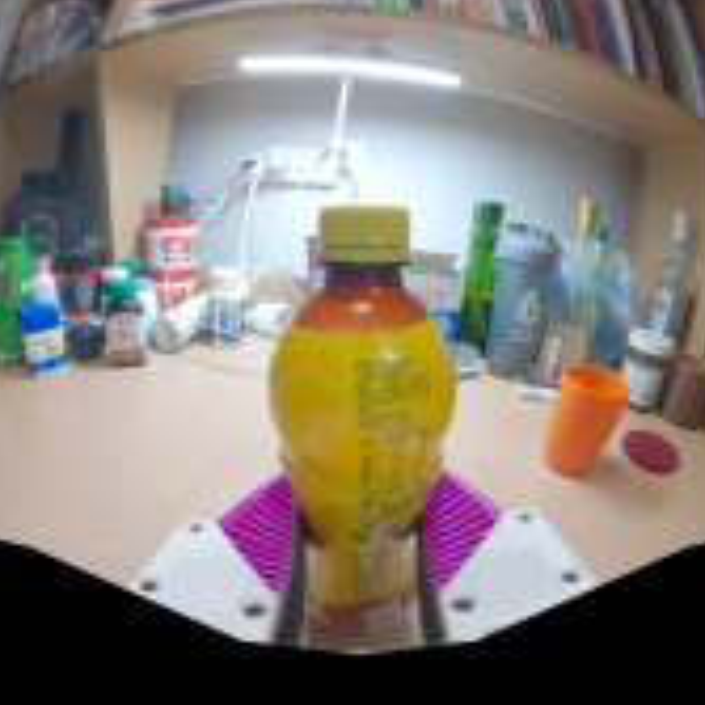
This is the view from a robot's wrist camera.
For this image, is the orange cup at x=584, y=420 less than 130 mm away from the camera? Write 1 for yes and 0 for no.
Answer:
0
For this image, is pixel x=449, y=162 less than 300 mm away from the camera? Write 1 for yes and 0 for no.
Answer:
0
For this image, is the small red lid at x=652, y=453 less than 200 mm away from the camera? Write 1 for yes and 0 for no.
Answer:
0
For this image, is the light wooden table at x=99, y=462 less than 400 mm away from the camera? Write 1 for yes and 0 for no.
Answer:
1
